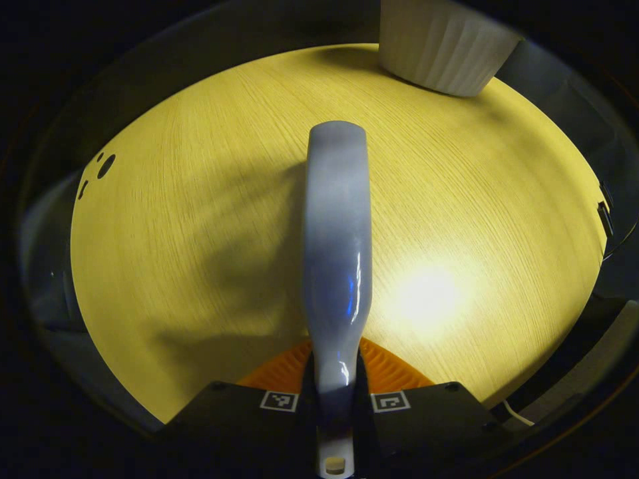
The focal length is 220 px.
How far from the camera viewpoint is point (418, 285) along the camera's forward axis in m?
0.139

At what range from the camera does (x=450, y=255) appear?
0.467 feet

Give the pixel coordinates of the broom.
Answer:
(337, 253)

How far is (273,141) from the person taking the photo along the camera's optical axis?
0.168m

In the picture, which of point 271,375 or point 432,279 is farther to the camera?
point 432,279

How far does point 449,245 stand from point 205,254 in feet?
0.627

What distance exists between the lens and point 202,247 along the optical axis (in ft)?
0.496

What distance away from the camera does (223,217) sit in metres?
0.155

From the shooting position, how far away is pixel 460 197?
0.497 ft

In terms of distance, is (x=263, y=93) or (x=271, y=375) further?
(x=263, y=93)

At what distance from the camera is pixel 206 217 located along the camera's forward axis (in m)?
0.156

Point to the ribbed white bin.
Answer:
(444, 46)

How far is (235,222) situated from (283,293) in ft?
0.229

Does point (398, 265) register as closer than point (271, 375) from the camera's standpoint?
No

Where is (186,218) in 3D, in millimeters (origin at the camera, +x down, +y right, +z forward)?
(-21, -115, 157)

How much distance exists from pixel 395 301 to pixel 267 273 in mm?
93

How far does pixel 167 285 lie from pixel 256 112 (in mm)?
207

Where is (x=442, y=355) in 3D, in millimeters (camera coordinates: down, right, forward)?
(107, 97, 126)

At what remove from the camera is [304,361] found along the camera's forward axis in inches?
3.92
